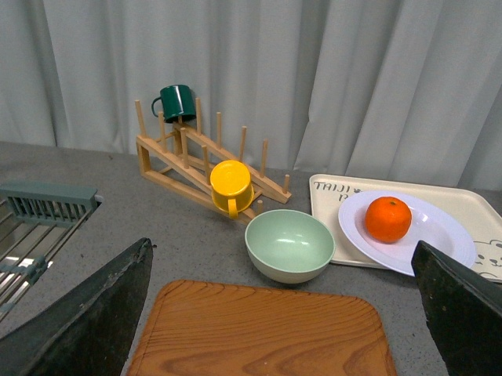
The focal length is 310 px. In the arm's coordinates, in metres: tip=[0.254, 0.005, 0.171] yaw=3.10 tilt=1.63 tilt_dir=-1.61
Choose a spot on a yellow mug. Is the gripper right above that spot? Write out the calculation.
Yellow mug: at (231, 184)
Going straight down, the gripper lands: below the image
Error right in the image ≈ -0.035 m
Error up in the image ≈ 0.381 m
Image right, in the arm's axes = (cos(yaw), sin(yaw)) = (cos(3.10), sin(3.10)) = (-0.999, 0.042)
Image up, in the arm's axes = (-sin(yaw), cos(yaw)) = (-0.042, -0.999)
Move = error right · image right + error up · image up = -0.035 · (-0.999, 0.042) + 0.381 · (-0.042, -0.999) = (0.019, -0.382) m
Target = tip + move = (0.254, 0.005) + (0.019, -0.382) = (0.273, -0.377) m
Length of the move = √(0.019² + (-0.382)²) = 0.382 m
Lined up (within 0.02 m)? 0.382 ≥ 0.02, so no
